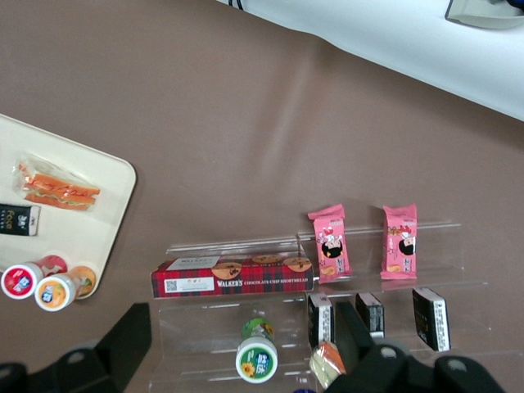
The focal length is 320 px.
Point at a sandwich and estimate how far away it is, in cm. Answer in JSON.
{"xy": [57, 191], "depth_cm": 53.4}
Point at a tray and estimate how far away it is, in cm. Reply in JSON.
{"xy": [110, 205], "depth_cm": 57.0}
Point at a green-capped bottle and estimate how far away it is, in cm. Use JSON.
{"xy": [258, 356], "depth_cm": 40.6}
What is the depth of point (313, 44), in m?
0.570
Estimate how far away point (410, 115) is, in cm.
57.3
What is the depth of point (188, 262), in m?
0.512
